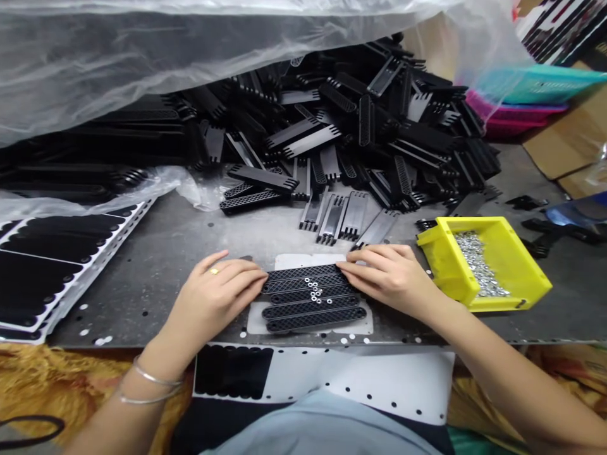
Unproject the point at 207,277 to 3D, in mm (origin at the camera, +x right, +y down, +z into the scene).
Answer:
(-112, 76, 229)

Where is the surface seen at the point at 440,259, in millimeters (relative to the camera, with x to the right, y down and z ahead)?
(220, 68, 329)

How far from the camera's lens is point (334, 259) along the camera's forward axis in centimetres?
34.5

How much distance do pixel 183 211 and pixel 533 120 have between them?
32.99 inches

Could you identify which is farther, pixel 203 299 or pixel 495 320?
pixel 495 320

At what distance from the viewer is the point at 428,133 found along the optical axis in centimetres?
42.7

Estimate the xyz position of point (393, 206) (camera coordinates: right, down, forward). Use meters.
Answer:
(0.179, -0.055, 0.405)

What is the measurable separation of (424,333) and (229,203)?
0.41 metres

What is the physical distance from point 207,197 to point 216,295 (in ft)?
0.87

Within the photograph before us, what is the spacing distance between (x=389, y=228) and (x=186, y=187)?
15.70 inches

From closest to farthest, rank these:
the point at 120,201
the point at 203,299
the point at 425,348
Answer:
the point at 203,299 < the point at 120,201 < the point at 425,348

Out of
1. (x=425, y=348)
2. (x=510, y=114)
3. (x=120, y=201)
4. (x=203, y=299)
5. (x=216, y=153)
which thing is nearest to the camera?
(x=203, y=299)

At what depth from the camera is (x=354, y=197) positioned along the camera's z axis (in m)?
0.40

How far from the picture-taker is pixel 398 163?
417 millimetres

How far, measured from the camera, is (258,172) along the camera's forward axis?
362mm

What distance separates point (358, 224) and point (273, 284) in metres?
0.20

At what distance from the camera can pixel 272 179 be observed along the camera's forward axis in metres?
0.35

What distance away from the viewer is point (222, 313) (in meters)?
0.21

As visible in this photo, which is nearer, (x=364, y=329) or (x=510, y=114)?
(x=364, y=329)

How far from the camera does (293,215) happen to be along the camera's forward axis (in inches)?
15.23

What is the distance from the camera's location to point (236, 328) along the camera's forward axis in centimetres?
28.1

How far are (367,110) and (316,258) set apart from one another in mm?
374

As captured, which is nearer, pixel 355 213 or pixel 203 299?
pixel 203 299
